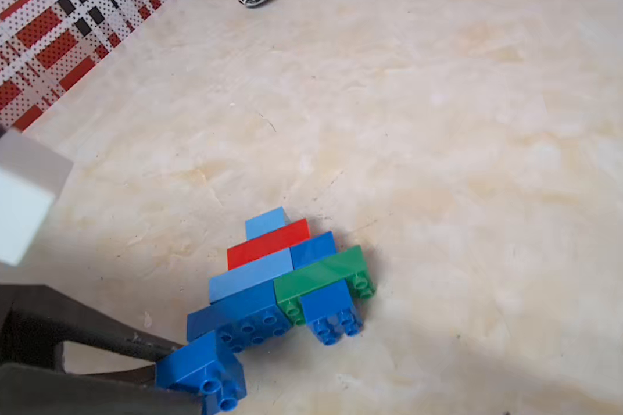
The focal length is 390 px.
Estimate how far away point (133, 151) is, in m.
0.46
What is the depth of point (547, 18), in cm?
39.8
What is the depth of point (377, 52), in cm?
44.4
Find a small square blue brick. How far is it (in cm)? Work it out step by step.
Position in the image: (265, 222)
Edge pixels: (245, 231), (285, 215)
Size in the image = √((285 − 245)² + (231 − 215)²) = 43 px
True size ≈ 3.3 cm
Distance = focal length × true size ÷ size in the image = 390 × 3.3 ÷ 43 = 29.9 cm
